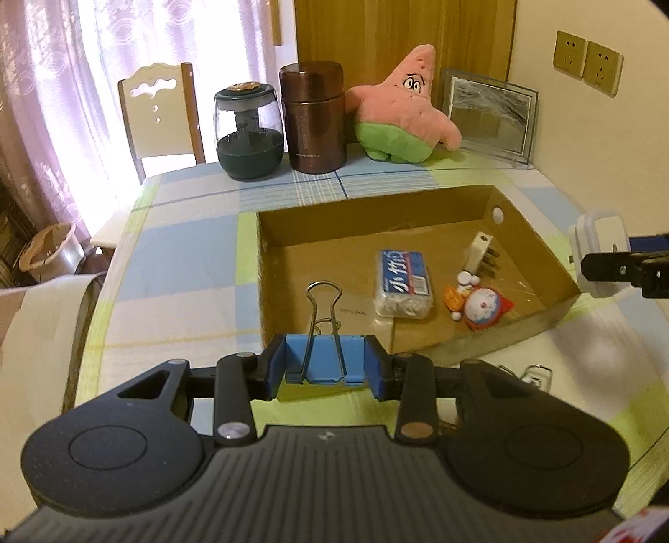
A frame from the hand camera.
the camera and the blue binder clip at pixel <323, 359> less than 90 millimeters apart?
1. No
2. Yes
1

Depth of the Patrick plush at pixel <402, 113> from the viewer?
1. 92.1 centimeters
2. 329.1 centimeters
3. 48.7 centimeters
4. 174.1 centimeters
3

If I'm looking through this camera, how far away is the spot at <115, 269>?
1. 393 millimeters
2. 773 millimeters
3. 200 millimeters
1

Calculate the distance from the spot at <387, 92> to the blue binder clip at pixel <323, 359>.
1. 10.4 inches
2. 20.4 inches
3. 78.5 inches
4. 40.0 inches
2

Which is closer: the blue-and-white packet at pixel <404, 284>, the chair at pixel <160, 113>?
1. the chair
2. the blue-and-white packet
2

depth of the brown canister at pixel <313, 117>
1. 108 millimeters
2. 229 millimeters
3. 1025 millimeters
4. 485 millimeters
4

